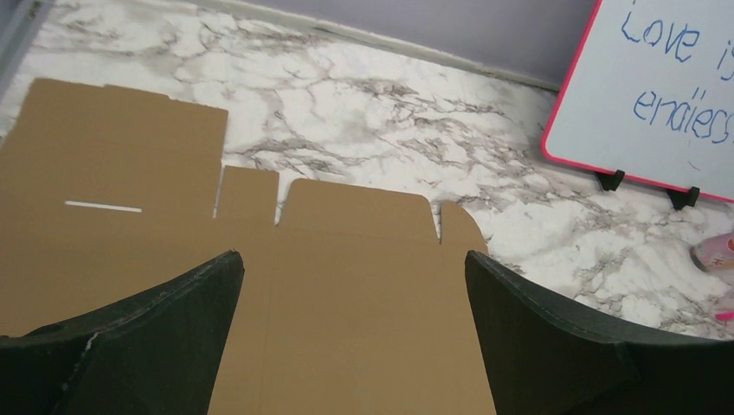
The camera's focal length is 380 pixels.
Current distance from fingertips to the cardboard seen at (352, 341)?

Approx. 0.220 m

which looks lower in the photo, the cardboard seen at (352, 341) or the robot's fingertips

The cardboard seen at (352, 341)

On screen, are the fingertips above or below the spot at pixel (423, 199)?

Below

